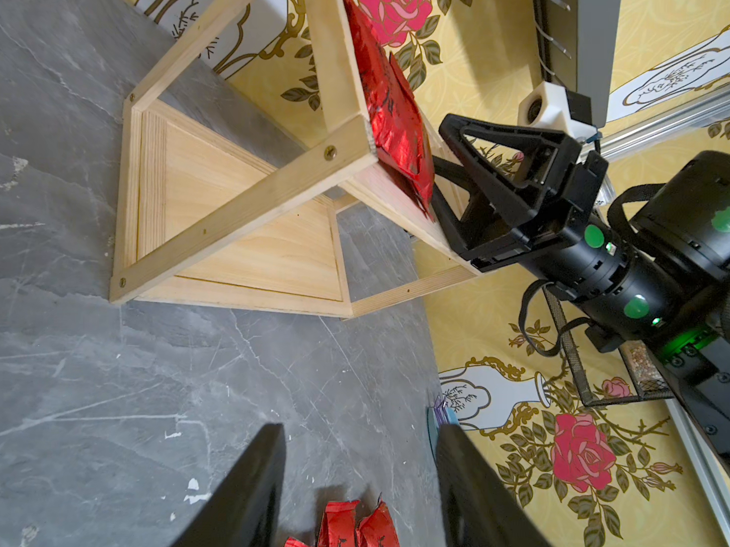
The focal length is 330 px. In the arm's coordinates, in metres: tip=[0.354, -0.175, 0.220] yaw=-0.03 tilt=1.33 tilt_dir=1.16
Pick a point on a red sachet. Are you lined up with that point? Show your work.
Red sachet: pixel (398, 131)
Spot straight below the gripper: (43, 485)
Offset right in the image ~ 0.009 m
Offset up in the image ~ 0.136 m
Image right, in the arm's axes = (cos(yaw), sin(yaw)) = (cos(-0.03), sin(-0.03)) = (1.000, -0.030)
Image up, in the arm's axes = (-sin(yaw), cos(yaw)) = (0.030, 1.000)
Move = offset right * image right + offset up * image up = 0.009 * (1.000, -0.030) + 0.136 * (0.030, 1.000) = (0.013, 0.136) m
Target = tip + move = (0.354, -0.175) + (0.013, 0.136) = (0.367, -0.039) m
Length of the move = sqrt(0.013**2 + 0.136**2) = 0.137 m
Lined up (within 0.02 m)? 0.137 >= 0.02, so no
